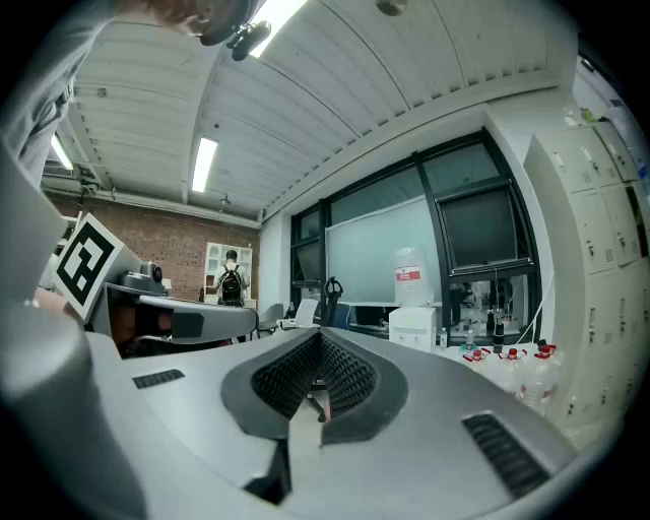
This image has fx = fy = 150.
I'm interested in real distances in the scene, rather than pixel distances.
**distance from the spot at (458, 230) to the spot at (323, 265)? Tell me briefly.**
Somewhere around 194 cm.

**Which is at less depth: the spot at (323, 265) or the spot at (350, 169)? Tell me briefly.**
Closer: the spot at (350, 169)

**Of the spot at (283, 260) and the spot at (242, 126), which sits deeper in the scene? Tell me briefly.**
The spot at (283, 260) is further.

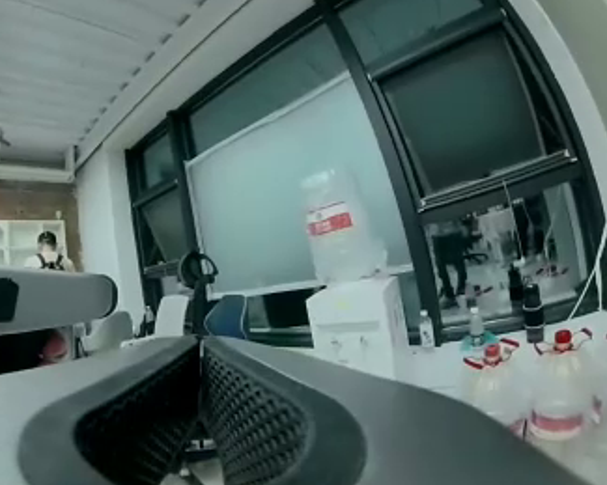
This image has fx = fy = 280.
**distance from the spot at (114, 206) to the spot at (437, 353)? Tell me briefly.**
Somewhere around 312 cm.

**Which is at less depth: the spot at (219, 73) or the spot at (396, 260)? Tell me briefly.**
Closer: the spot at (396, 260)

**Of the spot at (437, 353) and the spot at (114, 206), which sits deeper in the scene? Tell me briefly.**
The spot at (114, 206) is further.

